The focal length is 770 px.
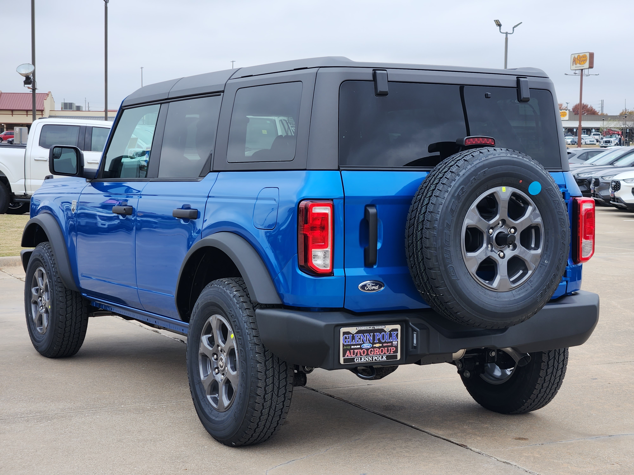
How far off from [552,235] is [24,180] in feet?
49.7

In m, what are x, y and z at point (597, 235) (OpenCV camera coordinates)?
(5.55, -0.04, 15.16)

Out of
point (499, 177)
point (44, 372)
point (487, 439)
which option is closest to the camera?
point (499, 177)

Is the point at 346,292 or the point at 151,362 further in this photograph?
the point at 151,362

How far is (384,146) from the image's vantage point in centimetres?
382

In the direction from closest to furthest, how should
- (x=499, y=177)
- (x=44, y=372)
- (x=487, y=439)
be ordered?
1. (x=499, y=177)
2. (x=487, y=439)
3. (x=44, y=372)

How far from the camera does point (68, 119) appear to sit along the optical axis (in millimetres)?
15945

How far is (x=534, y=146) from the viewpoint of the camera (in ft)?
14.1

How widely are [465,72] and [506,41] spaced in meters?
38.9

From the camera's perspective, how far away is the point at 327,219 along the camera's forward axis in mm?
3570

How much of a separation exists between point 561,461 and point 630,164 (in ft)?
64.2

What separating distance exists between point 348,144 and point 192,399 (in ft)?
6.09

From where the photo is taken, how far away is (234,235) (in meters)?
4.00

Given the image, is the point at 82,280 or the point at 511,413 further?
the point at 82,280

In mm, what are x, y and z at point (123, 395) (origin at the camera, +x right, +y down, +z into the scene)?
(-1286, 1053, 5090)

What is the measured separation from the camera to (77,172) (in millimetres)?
5727

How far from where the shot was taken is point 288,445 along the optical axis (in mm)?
4121

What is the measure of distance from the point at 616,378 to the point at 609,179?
52.4 ft

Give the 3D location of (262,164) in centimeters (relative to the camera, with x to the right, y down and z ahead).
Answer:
(-29, -39, 404)

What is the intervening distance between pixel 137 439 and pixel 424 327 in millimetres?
1699

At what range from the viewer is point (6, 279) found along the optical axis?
1029cm

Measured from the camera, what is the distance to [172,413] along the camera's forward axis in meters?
4.68
